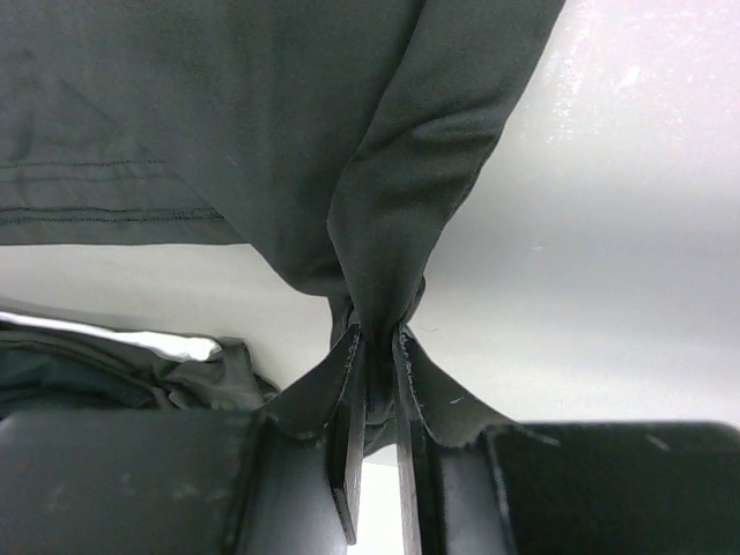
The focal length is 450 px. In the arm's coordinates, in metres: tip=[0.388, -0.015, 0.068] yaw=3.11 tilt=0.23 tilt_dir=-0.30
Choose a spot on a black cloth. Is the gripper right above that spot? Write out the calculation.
Black cloth: at (319, 132)
Going straight down, the gripper lands at: (378, 336)
Gap right in the picture ≈ -0.030 m
Gap up in the picture ≈ 0.047 m
Picture right, in the arm's axes = (cos(yaw), sin(yaw)) = (cos(3.11), sin(3.11)) = (-1.000, 0.032)
Picture up, in the arm's axes = (-sin(yaw), cos(yaw)) = (-0.032, -1.000)
Move = gap right * picture right + gap up * picture up = -0.030 * (-1.000, 0.032) + 0.047 * (-0.032, -1.000) = (0.028, -0.048) m
Target = tip + move = (0.388, -0.015) + (0.028, -0.048) = (0.416, -0.063) m
Distance to move = sqrt(0.028^2 + (-0.048)^2) = 0.056 m
Lined up (within 0.02 m)? 0.056 >= 0.02, so no
